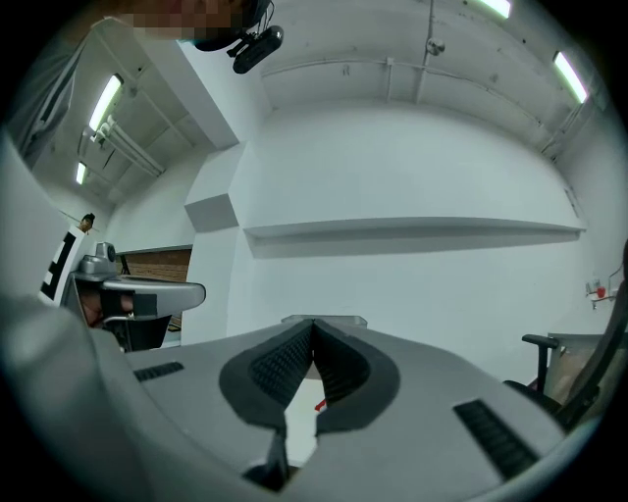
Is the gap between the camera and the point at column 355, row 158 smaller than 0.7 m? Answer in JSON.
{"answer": false}

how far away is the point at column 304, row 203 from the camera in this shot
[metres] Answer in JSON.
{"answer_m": 0.805}

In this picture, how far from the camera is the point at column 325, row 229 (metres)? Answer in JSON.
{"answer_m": 0.855}

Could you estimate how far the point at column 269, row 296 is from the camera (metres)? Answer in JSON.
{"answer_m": 0.842}

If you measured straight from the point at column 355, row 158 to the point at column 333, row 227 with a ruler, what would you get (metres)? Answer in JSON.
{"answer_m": 0.504}

